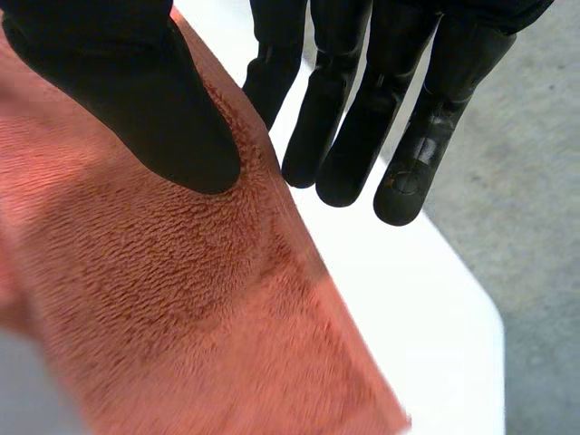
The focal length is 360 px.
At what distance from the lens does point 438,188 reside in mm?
639

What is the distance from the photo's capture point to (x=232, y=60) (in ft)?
1.637

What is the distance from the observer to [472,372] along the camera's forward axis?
469 mm

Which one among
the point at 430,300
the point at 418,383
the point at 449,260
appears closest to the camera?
the point at 418,383

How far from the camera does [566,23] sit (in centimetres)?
48.6

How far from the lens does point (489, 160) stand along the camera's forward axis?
22.97 inches

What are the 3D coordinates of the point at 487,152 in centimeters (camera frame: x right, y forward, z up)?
(32.9, 58.2, 10.2)

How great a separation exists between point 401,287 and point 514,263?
0.286 m

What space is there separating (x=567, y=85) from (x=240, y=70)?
1.531 feet

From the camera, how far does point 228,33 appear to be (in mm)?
530

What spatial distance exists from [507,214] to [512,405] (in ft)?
1.310

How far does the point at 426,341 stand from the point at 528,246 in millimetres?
301

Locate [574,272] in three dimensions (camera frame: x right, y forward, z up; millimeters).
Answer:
(467, 575, -94)

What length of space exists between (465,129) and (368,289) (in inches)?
13.63

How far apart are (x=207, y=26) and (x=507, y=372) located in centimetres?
80.4

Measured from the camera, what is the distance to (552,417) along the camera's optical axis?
2.190 ft

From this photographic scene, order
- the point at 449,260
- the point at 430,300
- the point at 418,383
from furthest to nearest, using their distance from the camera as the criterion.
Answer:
the point at 449,260, the point at 430,300, the point at 418,383

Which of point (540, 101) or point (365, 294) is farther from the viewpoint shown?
point (540, 101)

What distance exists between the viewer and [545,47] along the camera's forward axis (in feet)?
1.655

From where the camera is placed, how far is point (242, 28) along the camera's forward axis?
0.574 metres

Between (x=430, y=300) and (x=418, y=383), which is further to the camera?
(x=430, y=300)

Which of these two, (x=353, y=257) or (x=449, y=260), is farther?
(x=449, y=260)

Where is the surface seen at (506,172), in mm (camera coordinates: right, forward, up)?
(357, 577, 68)
